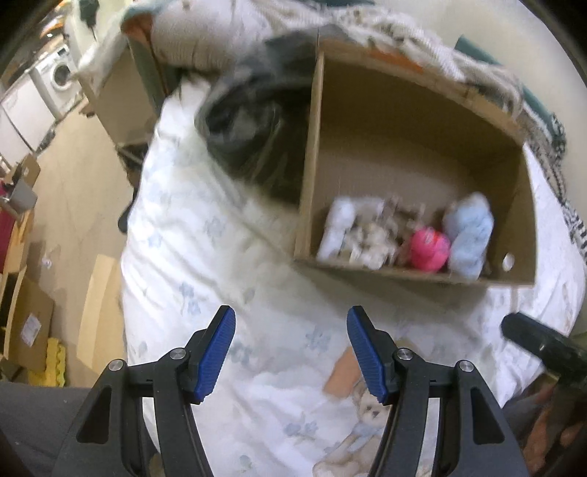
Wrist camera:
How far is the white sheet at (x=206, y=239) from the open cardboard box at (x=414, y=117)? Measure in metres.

0.271 m or so.

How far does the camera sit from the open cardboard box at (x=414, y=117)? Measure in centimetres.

20.0 cm or so.

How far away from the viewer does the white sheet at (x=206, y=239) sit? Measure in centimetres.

I'd say 22.0 cm.

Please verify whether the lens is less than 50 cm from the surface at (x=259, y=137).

Yes.

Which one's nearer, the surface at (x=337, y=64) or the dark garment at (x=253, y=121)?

Going with the surface at (x=337, y=64).

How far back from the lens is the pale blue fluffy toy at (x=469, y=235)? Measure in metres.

It's 0.177 m away.

